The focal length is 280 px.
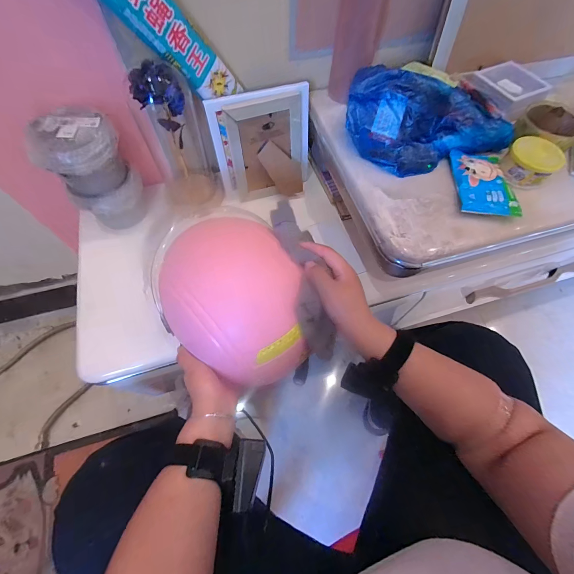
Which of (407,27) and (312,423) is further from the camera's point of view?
(312,423)

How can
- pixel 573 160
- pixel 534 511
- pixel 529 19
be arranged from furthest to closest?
pixel 529 19 → pixel 573 160 → pixel 534 511

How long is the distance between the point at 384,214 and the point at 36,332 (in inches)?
38.45

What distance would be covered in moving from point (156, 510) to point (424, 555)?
232 mm

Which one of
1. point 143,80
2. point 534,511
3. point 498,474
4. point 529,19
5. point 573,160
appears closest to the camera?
point 534,511

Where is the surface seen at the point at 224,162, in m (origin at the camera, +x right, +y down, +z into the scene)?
(-0.112, -0.222, 0.498)

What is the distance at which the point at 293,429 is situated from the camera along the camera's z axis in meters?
0.710

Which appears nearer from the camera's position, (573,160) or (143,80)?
(143,80)

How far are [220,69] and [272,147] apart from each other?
0.131 m

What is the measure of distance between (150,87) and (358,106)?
10.98 inches

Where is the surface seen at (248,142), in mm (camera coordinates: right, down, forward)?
(-64, -242, 466)

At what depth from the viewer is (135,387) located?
0.498m

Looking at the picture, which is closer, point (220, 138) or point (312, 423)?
point (220, 138)

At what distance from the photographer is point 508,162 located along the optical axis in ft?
1.299

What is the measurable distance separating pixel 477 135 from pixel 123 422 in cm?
92.1

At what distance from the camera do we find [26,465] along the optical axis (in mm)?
645

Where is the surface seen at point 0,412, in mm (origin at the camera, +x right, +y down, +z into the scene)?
(-711, 312, 692)

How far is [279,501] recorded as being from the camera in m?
0.630

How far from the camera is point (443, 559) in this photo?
0.210 m

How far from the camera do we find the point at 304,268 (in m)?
0.343

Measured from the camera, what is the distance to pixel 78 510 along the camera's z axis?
321 mm

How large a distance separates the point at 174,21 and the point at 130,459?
0.572m

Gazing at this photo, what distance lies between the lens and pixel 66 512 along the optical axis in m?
0.314
